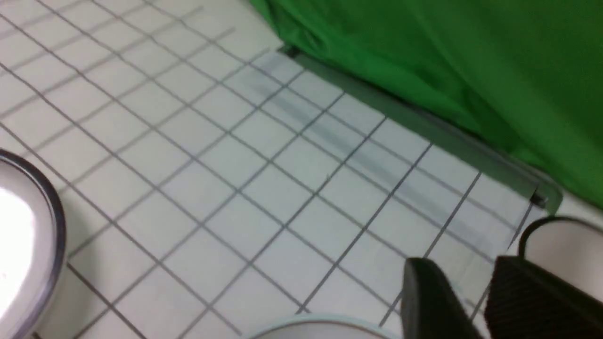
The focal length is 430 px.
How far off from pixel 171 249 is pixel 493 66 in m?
0.299

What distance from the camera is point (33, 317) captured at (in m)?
0.245

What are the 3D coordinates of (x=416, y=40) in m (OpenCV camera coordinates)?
(0.098, -0.126, 0.395)

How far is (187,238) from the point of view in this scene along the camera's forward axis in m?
0.309

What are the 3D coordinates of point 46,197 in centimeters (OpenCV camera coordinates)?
(-17.8, 1.3, 29.0)

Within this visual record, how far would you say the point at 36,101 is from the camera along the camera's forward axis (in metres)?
0.365

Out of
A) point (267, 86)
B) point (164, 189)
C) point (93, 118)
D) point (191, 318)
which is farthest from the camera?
point (267, 86)

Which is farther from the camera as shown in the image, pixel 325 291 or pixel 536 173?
pixel 536 173

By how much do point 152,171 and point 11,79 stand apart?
0.542 feet

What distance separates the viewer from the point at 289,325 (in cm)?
26.4

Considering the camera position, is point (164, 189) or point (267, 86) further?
point (267, 86)

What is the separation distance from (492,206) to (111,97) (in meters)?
0.341

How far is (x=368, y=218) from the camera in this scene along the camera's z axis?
1.103 feet

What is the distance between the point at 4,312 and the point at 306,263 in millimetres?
190

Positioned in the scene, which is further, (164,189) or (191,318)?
(164,189)

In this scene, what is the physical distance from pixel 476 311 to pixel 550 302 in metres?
0.236

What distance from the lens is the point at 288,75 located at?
42.1 cm

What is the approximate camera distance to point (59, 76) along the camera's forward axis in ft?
1.265

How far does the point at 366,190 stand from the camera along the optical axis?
352mm

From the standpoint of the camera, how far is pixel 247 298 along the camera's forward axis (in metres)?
0.289

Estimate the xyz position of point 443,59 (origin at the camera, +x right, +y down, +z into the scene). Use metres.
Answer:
(0.120, -0.107, 0.389)

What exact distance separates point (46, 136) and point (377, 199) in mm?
271

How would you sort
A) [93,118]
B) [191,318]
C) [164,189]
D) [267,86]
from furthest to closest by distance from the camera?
[267,86] > [93,118] > [164,189] > [191,318]
